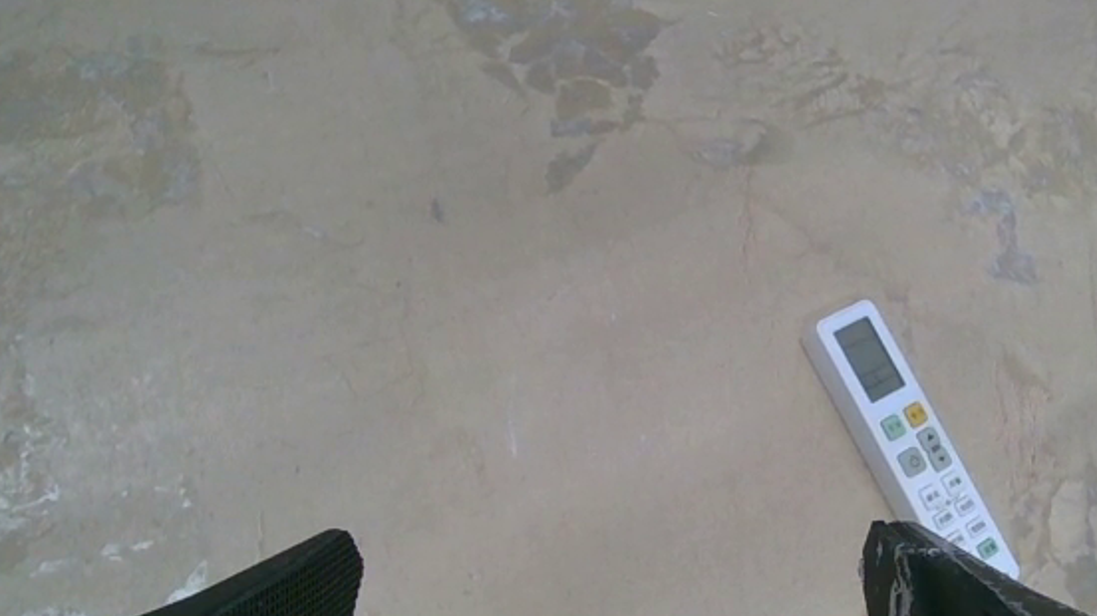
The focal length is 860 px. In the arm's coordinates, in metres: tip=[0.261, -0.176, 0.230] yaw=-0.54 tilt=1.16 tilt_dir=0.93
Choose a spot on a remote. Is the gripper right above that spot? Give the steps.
Remote: at (903, 440)
Where the gripper would land: (512, 609)
Gap right in the picture ≈ 0.172 m
Gap up in the picture ≈ 0.080 m
Picture right, in the arm's axes = (cos(yaw), sin(yaw)) = (cos(-0.54), sin(-0.54)) = (0.858, -0.514)
Picture up, in the arm's axes = (-sin(yaw), cos(yaw)) = (0.514, 0.858)
Move = gap right * picture right + gap up * picture up = 0.172 * (0.858, -0.514) + 0.080 * (0.514, 0.858) = (0.189, -0.020) m
New position = tip + move = (0.261, -0.176) + (0.189, -0.020) = (0.450, -0.196) m
Length of the move = sqrt(0.189^2 + (-0.020)^2) = 0.190 m
Lined up (within 0.02 m)? 0.190 >= 0.02, so no
